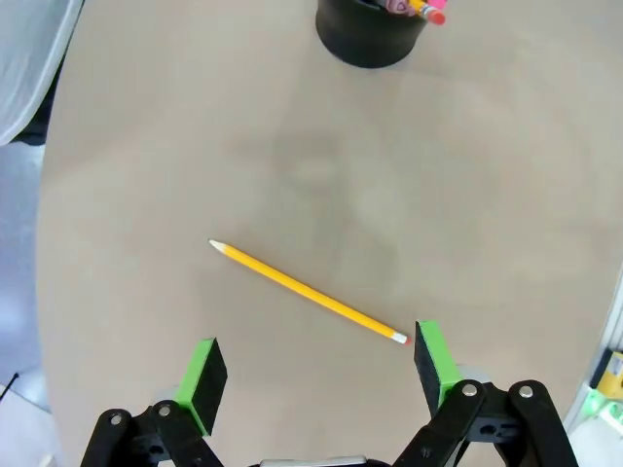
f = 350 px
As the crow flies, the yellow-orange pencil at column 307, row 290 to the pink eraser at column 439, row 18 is 8.3 inches.
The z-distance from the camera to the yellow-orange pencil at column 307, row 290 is 10.9 inches.
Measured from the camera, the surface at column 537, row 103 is 9.8 inches away.
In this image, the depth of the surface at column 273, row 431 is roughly 12.1 inches.
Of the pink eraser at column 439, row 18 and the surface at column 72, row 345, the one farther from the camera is the surface at column 72, row 345.
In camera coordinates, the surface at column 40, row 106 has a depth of 15.8 inches.
